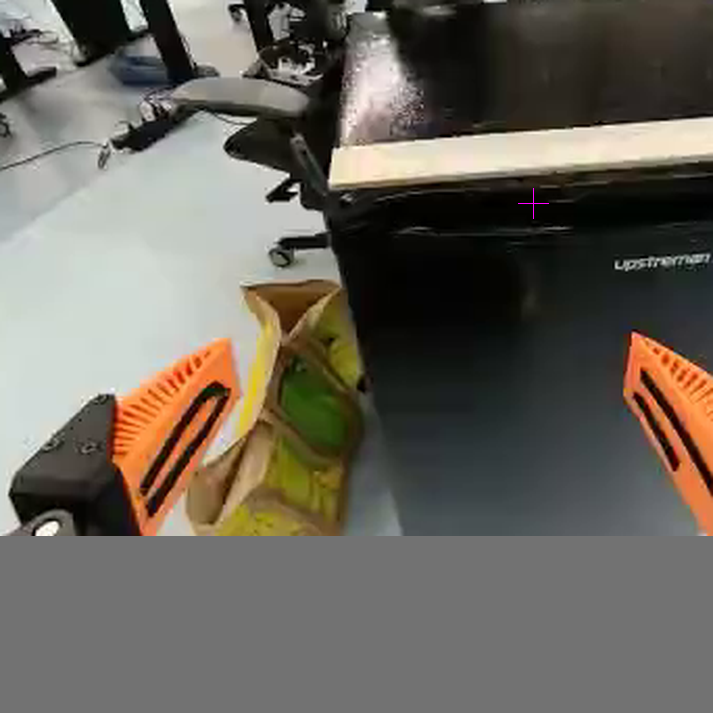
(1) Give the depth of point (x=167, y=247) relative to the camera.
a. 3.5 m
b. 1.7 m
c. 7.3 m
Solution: b
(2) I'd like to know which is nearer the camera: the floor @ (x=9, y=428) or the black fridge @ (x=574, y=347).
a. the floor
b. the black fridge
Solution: b
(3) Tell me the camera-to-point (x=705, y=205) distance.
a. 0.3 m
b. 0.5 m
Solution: a
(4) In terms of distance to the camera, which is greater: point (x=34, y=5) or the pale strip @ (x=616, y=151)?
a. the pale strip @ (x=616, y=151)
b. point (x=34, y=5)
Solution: b
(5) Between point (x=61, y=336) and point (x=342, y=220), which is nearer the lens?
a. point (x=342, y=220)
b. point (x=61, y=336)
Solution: a
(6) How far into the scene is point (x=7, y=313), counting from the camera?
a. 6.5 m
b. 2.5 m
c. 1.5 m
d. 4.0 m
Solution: c
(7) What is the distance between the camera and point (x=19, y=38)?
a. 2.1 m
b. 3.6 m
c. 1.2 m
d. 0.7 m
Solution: b
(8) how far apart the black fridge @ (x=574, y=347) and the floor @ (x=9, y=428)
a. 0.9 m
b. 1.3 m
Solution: b
